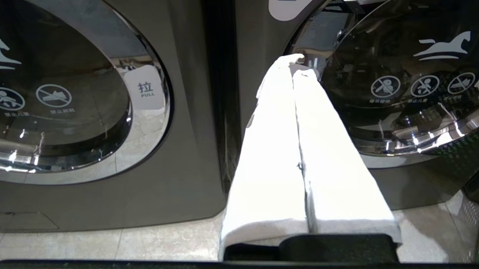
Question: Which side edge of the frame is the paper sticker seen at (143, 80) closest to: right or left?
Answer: left

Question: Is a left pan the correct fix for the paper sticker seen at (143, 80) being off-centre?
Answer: yes

